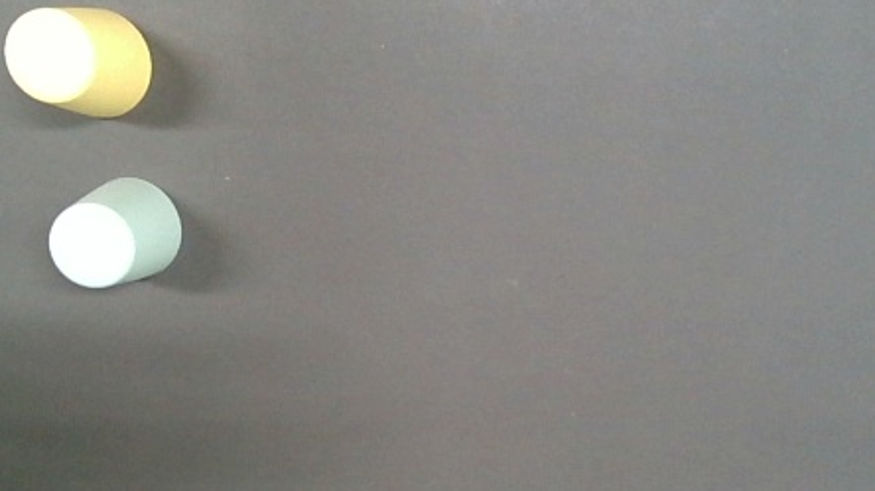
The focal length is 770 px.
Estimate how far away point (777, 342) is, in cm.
61.5
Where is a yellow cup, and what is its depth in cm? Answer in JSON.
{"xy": [81, 60], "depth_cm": 47.4}
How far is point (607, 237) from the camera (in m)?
0.591
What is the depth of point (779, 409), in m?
0.630
